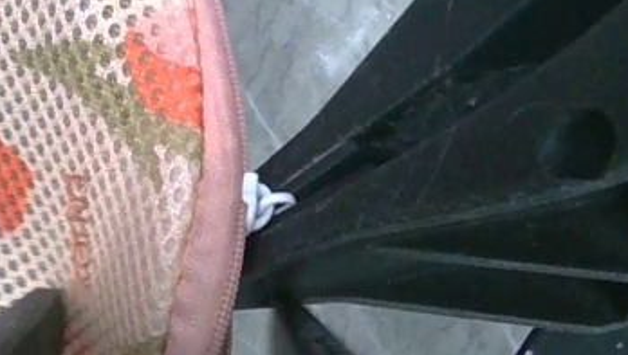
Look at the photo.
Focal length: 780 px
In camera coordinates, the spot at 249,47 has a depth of 11.4 in.
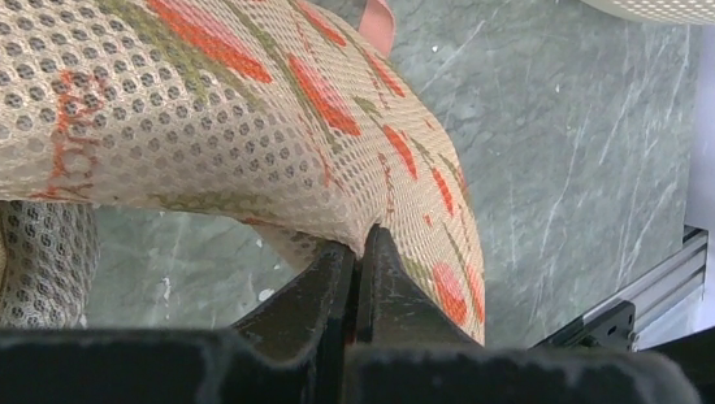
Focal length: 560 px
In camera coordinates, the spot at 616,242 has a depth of 20.6 in.
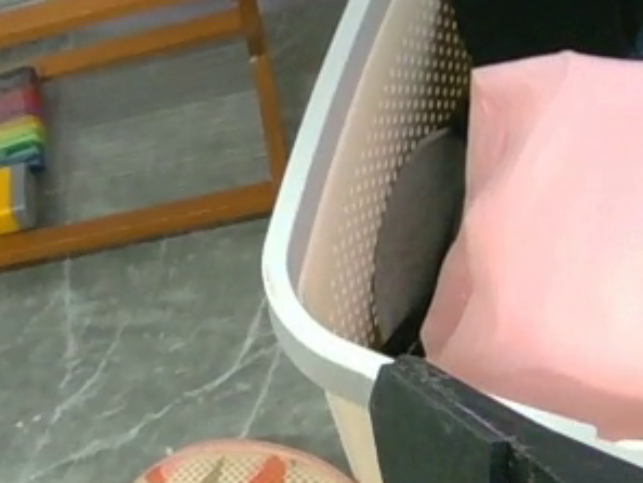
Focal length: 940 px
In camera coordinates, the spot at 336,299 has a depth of 15.2 in.
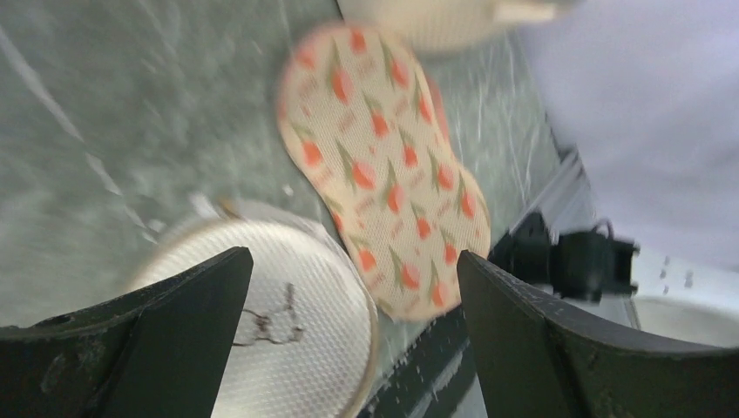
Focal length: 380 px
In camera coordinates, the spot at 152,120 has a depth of 11.2 in.
